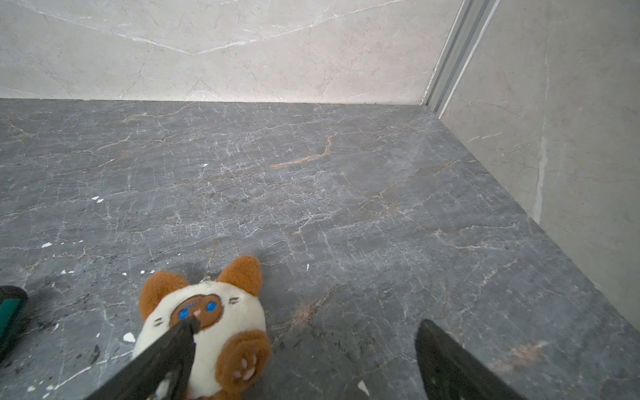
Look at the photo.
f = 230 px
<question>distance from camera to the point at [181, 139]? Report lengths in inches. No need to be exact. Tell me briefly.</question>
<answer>Measured from the camera, the point at [181, 139] is 12 inches away.</answer>
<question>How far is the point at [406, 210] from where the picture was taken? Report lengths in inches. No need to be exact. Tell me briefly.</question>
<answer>The point at [406, 210] has a depth from the camera of 10 inches.</answer>
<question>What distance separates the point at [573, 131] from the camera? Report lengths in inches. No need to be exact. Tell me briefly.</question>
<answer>The camera is separated from the point at [573, 131] by 11 inches.</answer>
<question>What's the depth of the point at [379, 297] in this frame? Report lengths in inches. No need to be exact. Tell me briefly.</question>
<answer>From the lens, the point at [379, 297] is about 7 inches away.</answer>
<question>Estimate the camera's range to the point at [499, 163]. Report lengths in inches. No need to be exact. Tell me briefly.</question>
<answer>From the viewpoint of this photo, the point at [499, 163] is 14 inches away.</answer>
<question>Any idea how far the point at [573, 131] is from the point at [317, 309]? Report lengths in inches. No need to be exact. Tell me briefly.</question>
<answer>A string stretched from the point at [573, 131] to the point at [317, 309] would measure 14 inches.</answer>
